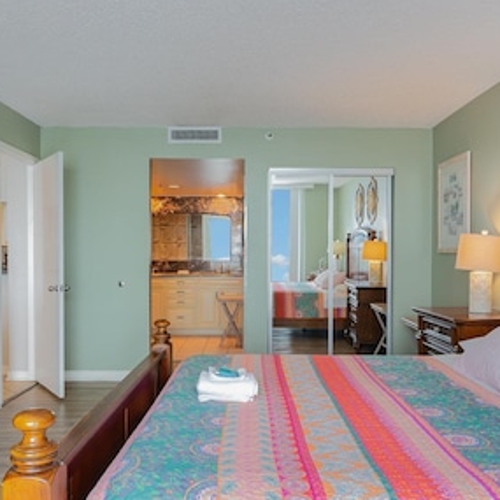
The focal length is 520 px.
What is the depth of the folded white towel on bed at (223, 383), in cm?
200.8
